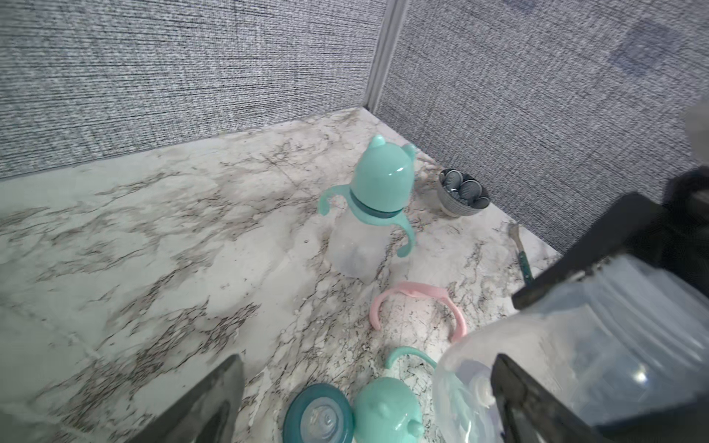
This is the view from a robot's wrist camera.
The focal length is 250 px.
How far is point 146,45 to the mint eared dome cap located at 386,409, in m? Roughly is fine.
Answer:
I'd say 0.52 m.
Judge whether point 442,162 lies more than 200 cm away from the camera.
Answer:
no
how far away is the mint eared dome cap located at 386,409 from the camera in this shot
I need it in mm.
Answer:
It's 219 mm away.
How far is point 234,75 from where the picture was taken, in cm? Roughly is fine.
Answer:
Its depth is about 45 cm.
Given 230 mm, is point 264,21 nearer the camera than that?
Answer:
no
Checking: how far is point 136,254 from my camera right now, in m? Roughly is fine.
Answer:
Approximately 0.28 m.
